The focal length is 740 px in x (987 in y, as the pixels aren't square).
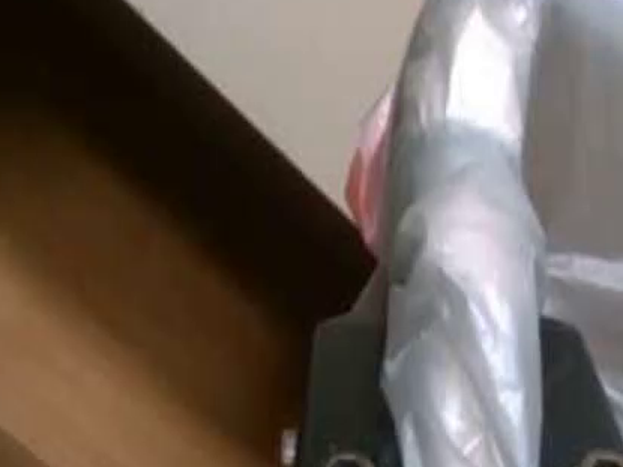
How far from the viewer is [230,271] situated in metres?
0.554

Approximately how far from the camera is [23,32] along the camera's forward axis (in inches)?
22.14

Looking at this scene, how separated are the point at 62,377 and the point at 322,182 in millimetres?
219

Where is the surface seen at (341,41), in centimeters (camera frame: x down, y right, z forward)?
(-5.0, 1.1, 26.4)

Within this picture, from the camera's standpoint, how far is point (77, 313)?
1.514ft

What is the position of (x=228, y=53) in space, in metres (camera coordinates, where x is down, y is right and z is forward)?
(-0.049, -0.029, 0.277)

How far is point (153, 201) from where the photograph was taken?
547 millimetres

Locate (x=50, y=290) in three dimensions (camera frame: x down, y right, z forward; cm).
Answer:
(2.6, -15.5, 45.8)

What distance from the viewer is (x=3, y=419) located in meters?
0.403

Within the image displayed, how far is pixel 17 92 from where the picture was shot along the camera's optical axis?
527mm

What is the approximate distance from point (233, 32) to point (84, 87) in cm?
32.6

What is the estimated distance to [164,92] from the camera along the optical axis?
61.9cm

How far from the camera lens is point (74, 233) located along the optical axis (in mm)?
490

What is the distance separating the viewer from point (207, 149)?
24.13 inches
